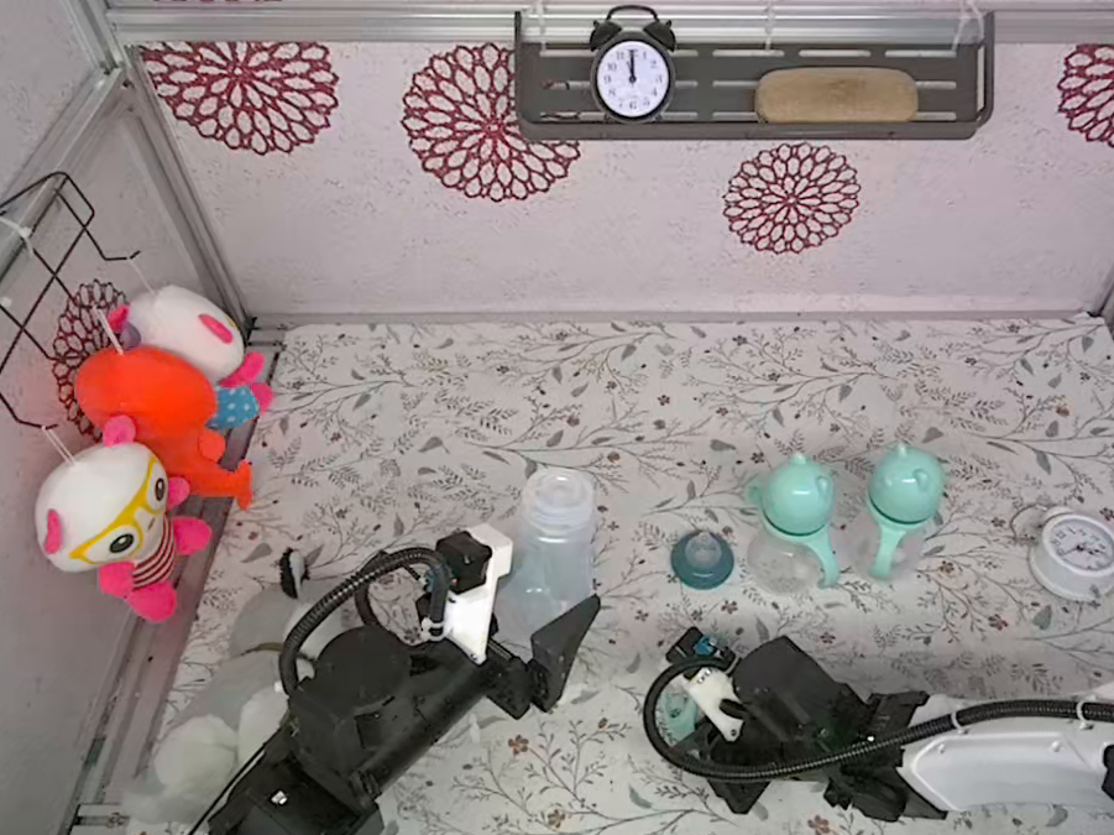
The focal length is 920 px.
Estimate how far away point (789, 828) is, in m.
0.833
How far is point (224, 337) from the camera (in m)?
0.966
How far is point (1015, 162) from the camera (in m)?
1.105
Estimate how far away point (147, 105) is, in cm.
100.4
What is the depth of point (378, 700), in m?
0.550
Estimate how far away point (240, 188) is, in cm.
111.8
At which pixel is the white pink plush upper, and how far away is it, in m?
(183, 319), 0.953 m
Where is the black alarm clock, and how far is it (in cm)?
(633, 48), 90.7 cm
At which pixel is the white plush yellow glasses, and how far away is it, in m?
(108, 511), 0.813 m
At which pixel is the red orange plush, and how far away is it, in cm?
(144, 386), 90.3 cm
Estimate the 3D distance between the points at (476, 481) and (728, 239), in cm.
44.8
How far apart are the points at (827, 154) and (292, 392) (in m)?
0.727
